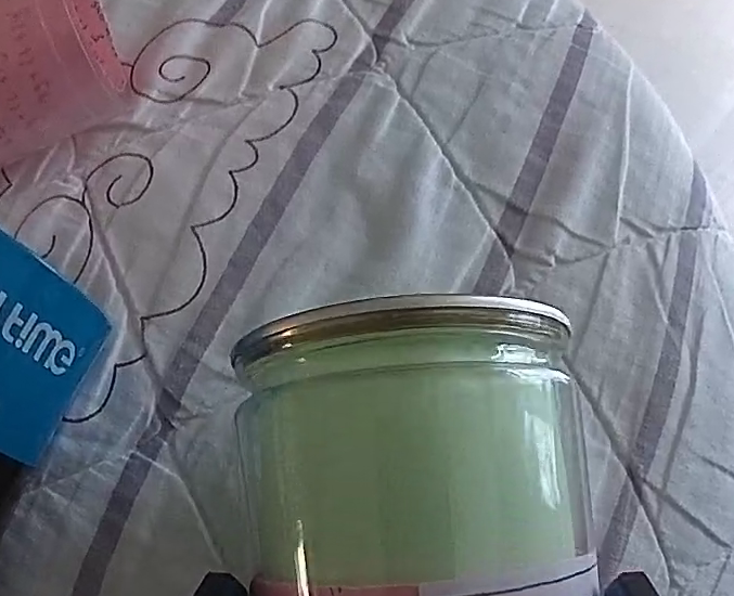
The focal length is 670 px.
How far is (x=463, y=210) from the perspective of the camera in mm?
205

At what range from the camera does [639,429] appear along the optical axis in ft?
0.58

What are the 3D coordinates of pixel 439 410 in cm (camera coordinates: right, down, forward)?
(1.1, 1.7, 10.0)

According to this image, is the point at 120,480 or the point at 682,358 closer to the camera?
the point at 120,480

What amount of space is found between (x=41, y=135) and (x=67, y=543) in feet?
0.41

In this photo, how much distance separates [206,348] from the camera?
0.18 metres

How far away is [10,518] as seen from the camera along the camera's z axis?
149mm

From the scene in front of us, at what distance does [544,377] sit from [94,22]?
202 millimetres

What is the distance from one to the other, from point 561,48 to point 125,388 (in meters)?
0.20

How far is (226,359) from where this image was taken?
0.18 m

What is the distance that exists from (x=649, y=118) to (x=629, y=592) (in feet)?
0.62

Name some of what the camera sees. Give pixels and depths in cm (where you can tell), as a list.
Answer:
- pink cup [12,66]: 17.0 cm
- clear glass jar cup [426,520]
- quilt-covered table [436,75]: 22.8 cm

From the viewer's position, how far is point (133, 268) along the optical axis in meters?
0.19

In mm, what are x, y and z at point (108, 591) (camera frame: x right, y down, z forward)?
(-70, 75, 155)

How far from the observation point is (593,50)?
244 millimetres

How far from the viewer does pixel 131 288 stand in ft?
0.63

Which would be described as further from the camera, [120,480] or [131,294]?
[131,294]

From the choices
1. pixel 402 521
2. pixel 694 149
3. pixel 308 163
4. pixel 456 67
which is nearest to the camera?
pixel 402 521
